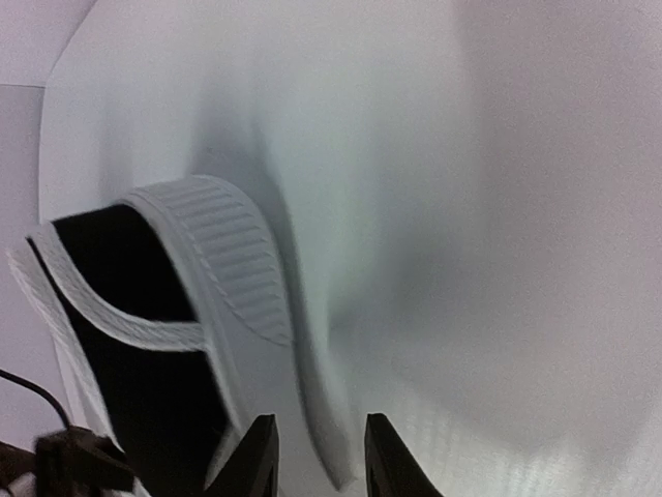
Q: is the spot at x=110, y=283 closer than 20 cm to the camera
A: Yes.
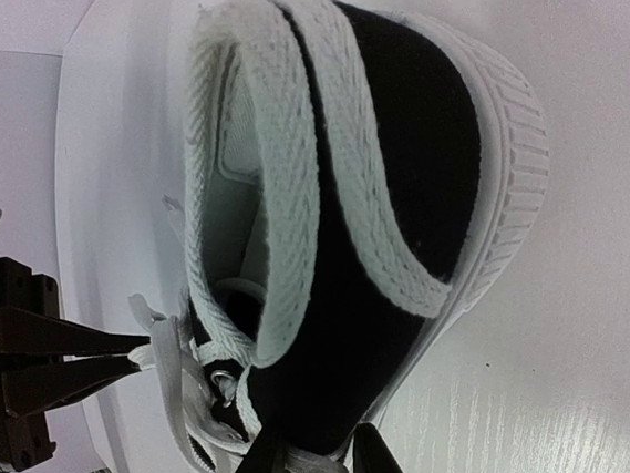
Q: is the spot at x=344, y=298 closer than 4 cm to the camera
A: No.
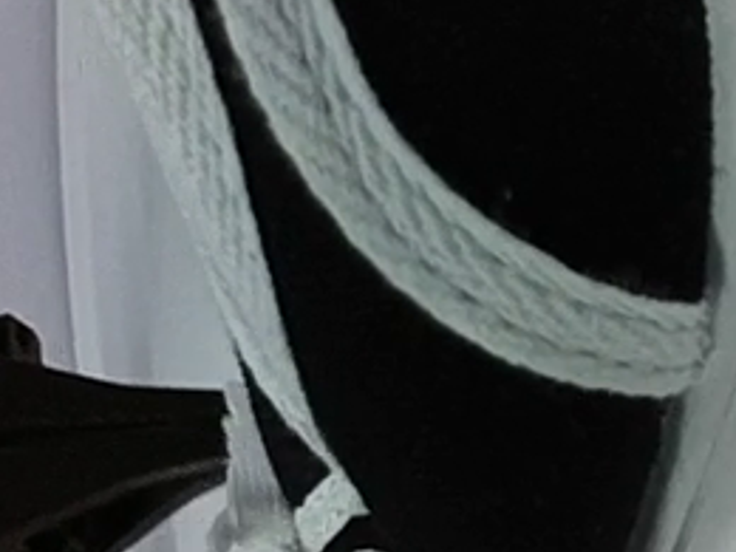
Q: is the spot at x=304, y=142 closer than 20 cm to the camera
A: Yes.
